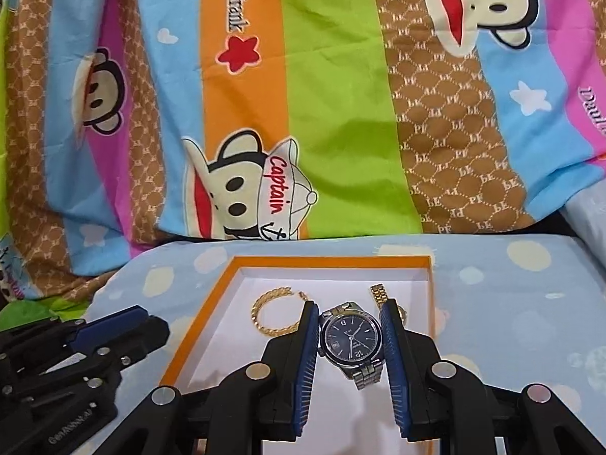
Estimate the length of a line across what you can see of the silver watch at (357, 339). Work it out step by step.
Real size ≈ 2.4 cm
Opposite edges: (334, 365), (376, 319)
Size in pixels = sqrt((376 - 334)^2 + (365 - 319)^2) = 62 px
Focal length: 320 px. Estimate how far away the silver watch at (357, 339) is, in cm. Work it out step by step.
Distance = focal length * real size / size in pixels = 320 * 2.4 / 62 = 12.4 cm
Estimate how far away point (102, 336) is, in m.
0.128
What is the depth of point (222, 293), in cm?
30.0
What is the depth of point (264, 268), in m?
0.328
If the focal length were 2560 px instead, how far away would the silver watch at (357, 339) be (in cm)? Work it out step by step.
Distance = focal length * real size / size in pixels = 2560 * 2.4 / 62 = 99.1 cm
